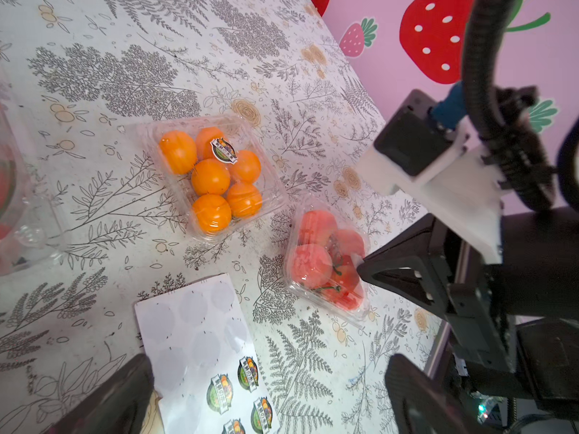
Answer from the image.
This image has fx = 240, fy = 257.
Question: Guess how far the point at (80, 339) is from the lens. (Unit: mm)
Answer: 132 mm.

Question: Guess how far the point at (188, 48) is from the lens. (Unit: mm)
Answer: 285 mm.

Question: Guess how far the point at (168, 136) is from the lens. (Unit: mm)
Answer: 188 mm.

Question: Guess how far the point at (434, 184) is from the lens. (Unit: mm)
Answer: 123 mm.

